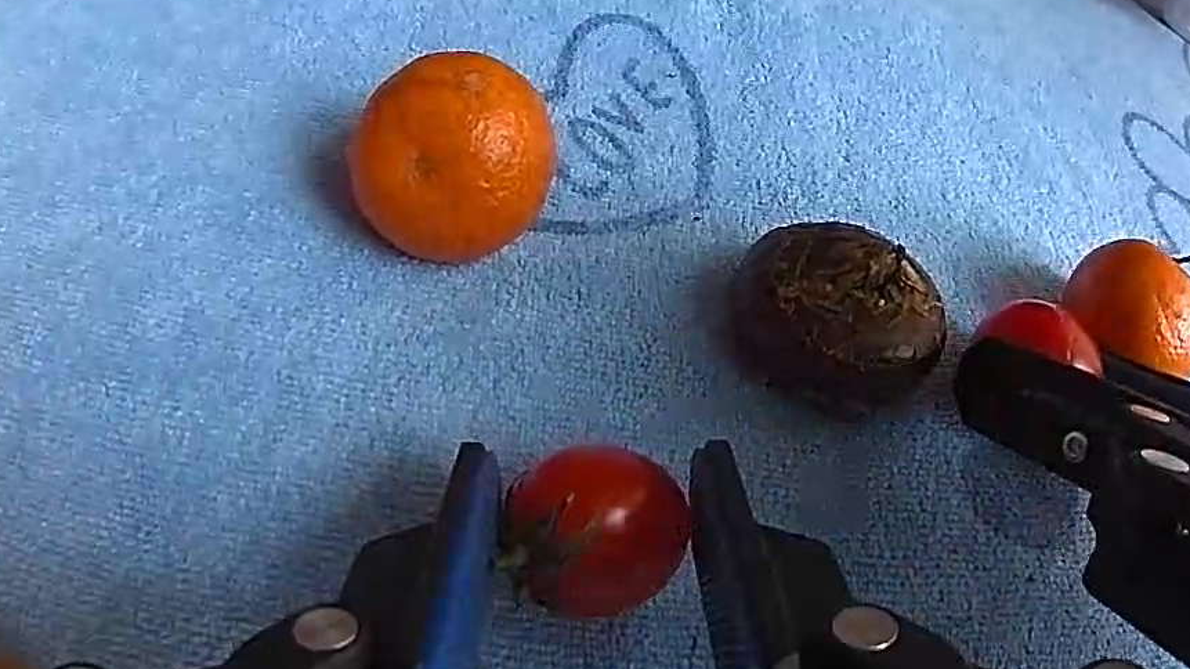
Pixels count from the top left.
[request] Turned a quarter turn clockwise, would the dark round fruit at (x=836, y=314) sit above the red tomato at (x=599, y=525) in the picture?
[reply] no
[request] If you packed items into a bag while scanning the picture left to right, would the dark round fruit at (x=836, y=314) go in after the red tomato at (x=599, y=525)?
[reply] yes
